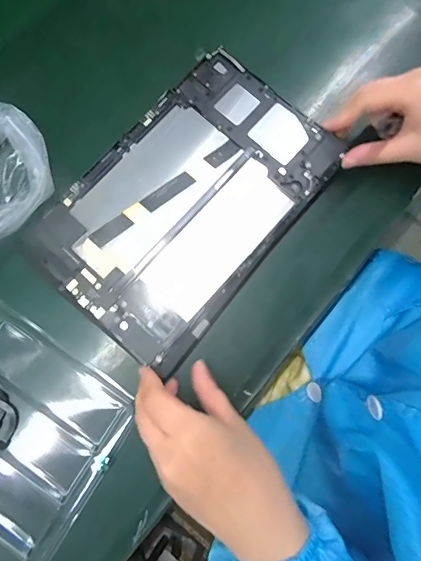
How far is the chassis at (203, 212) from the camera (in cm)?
34.2
